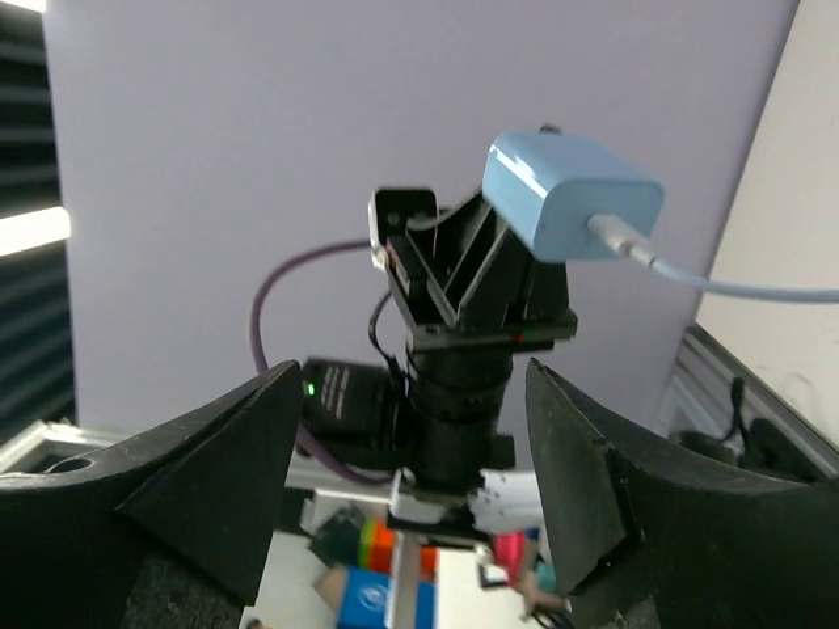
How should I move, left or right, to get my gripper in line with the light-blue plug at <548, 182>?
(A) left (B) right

B

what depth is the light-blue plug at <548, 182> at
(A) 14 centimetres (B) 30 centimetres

A

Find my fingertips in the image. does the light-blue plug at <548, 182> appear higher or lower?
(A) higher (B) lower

A

